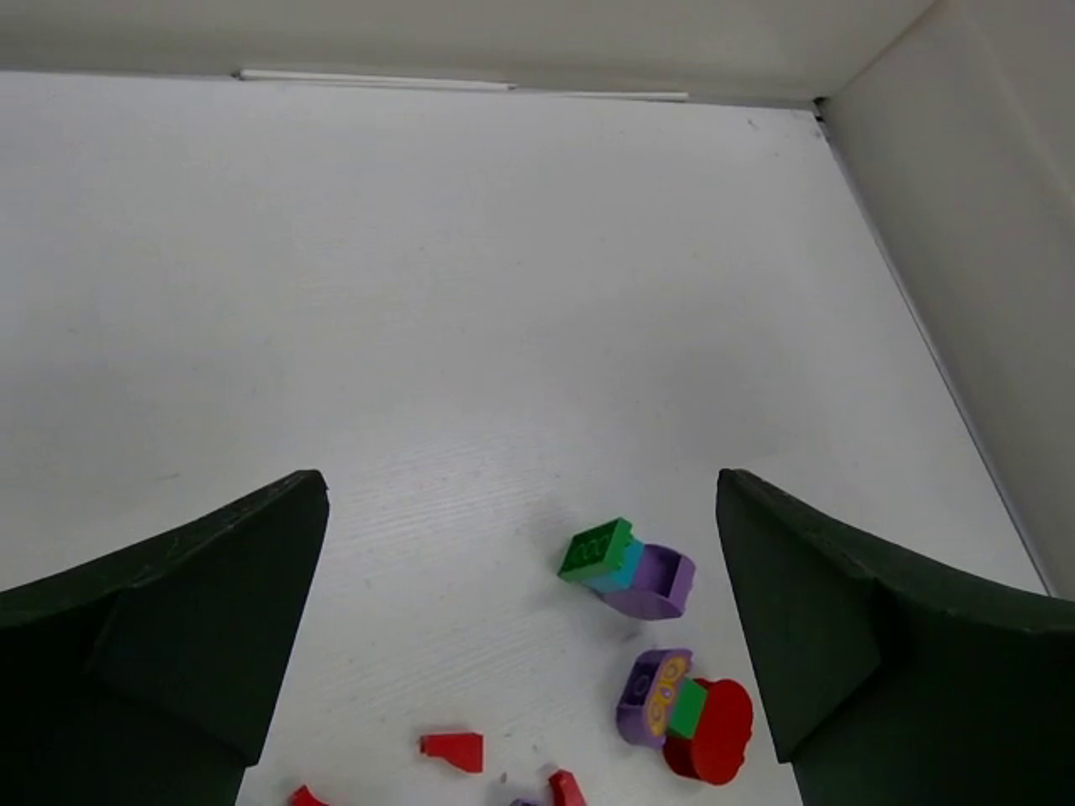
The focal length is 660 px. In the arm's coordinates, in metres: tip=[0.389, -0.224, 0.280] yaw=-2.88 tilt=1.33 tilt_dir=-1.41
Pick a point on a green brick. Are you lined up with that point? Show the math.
Green brick: at (598, 549)
Spot straight below the gripper: (347, 618)
Gap right in the picture: about 0.139 m
Gap up in the picture: about 0.041 m
Picture right, in the arm's axes = (cos(yaw), sin(yaw)) = (cos(-2.88), sin(-2.88)) = (-0.966, -0.259)
Picture up, in the arm's axes = (-sin(yaw), cos(yaw)) = (0.259, -0.966)
Move = gap right * picture right + gap up * picture up = 0.139 * (-0.966, -0.259) + 0.041 * (0.259, -0.966) = (-0.124, -0.076) m
Goal = tip + move = (0.389, -0.224) + (-0.124, -0.076) = (0.265, -0.300) m
Length of the move = sqrt((-0.124)^2 + (-0.076)^2) = 0.145 m
Lined up (within 0.02 m)? 0.145 >= 0.02, so no
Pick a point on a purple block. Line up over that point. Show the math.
Purple block: at (659, 591)
Spot straight below the gripper: (347, 618)
Gap right in the picture: about 0.174 m
Gap up in the picture: about 0.017 m
Picture right, in the arm's axes = (cos(yaw), sin(yaw)) = (cos(-2.88), sin(-2.88)) = (-0.966, -0.259)
Picture up, in the arm's axes = (-sin(yaw), cos(yaw)) = (0.259, -0.966)
Move = gap right * picture right + gap up * picture up = 0.174 * (-0.966, -0.259) + 0.017 * (0.259, -0.966) = (-0.164, -0.061) m
Goal = tip + move = (0.389, -0.224) + (-0.164, -0.061) = (0.225, -0.285) m
Length of the move = sqrt((-0.164)^2 + (-0.061)^2) = 0.175 m
Lined up already (within 0.02 m)? 0.175 >= 0.02, so no
